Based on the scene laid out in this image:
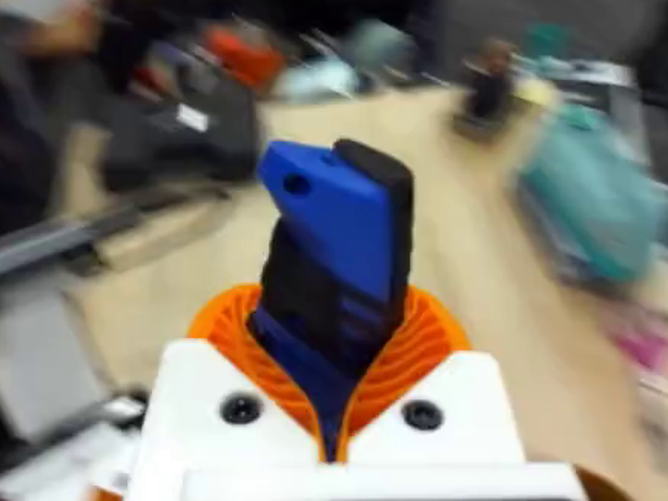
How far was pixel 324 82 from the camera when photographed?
37.35 inches

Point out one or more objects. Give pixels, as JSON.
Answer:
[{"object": "blue screwdriver", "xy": [334, 258]}]

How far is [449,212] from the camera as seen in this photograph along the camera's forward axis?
74.3 cm

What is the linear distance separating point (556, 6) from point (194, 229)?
262.7 cm

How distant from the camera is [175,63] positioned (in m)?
0.85

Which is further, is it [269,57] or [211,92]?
[269,57]

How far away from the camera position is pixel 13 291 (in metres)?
0.32

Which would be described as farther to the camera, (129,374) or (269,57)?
(269,57)

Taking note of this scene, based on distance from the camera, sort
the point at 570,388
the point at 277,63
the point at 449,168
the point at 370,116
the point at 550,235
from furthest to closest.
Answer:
the point at 277,63
the point at 370,116
the point at 449,168
the point at 550,235
the point at 570,388

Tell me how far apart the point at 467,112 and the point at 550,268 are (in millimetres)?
279

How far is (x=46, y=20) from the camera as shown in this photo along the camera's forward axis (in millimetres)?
1313

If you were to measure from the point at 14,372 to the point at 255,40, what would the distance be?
774 mm

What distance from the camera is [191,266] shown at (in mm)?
685

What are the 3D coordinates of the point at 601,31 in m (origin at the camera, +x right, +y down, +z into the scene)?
(1.206, -0.992, 2.588)

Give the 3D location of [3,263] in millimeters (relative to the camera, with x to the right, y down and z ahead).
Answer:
(-186, 7, 310)

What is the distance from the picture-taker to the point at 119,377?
0.59 m

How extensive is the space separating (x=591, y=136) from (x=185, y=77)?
56.9 centimetres

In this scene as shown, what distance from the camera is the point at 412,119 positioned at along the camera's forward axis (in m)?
0.87
